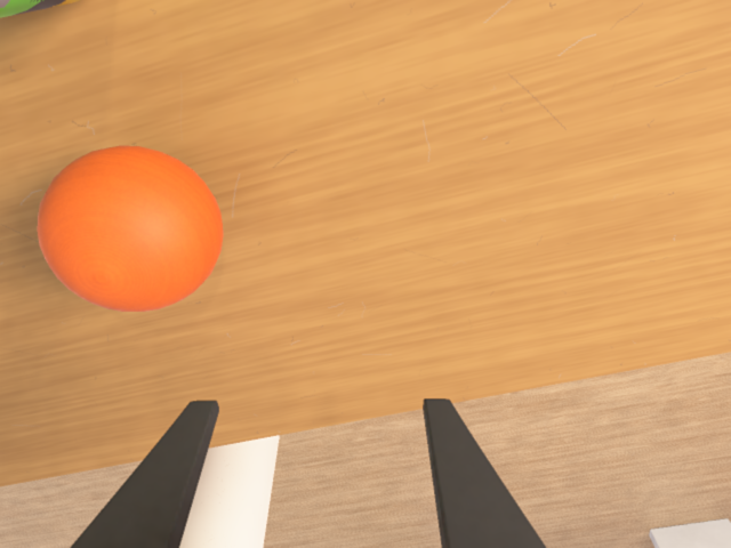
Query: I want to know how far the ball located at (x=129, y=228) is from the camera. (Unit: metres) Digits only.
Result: 0.134
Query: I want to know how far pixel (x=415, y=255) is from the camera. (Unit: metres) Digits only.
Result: 0.204
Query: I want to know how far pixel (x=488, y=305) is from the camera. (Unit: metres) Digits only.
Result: 0.223
